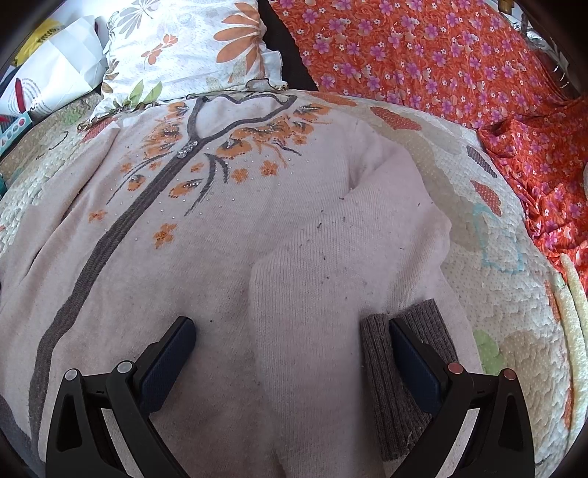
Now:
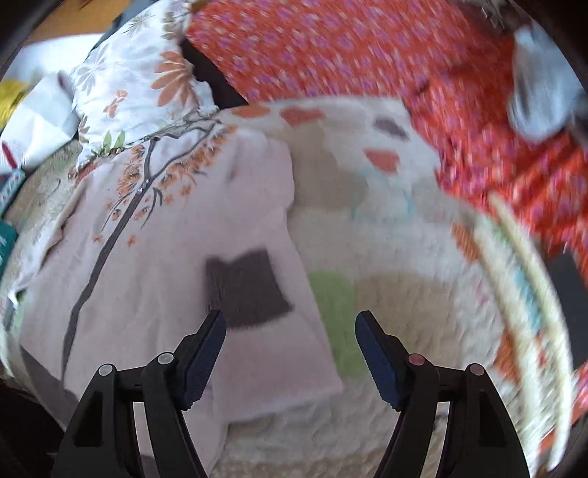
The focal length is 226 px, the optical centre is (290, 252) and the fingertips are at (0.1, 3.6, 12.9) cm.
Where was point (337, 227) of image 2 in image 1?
[477, 273]
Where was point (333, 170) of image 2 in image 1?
[453, 196]
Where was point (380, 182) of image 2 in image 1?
[494, 222]
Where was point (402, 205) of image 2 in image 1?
[515, 255]
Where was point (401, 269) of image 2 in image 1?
[524, 331]
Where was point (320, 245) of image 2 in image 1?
[469, 296]
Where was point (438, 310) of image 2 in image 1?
[543, 371]
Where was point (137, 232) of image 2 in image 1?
[178, 220]
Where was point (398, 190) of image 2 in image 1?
[508, 235]
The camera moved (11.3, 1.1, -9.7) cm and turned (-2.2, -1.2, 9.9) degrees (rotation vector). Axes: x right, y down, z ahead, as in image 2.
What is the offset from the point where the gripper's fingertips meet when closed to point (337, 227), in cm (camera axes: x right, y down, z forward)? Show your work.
In image 1: (477, 273)
Lens distortion: too large to triangulate
Depth by eye ≈ 23.6 cm
Right of the camera = (x − centre x) × depth / focal length = (337 − 290) × 23.6 / 226 = 4.9 cm
Down from the camera = (y − centre y) × depth / focal length = (227 − 252) × 23.6 / 226 = -2.6 cm
Offset = (right, down, depth) − fingertips = (4.9, -2.6, 23.6) − (0.1, 3.6, 12.9) = (4.8, -6.2, 10.7) cm
Would closing now pinch that exact spot? no
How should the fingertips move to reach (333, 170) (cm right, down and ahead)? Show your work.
In image 1: (453, 196)
Lens distortion: too large to triangulate
Depth by eye ≈ 28.4 cm
Right of the camera ≈ 5.7 cm
Down from the camera ≈ -11.0 cm
Offset = (right, down, depth) − fingertips = (5.7, -11.0, 28.4) − (0.1, 3.6, 12.9) = (5.6, -14.6, 15.5) cm
Would closing now pinch that exact spot? no
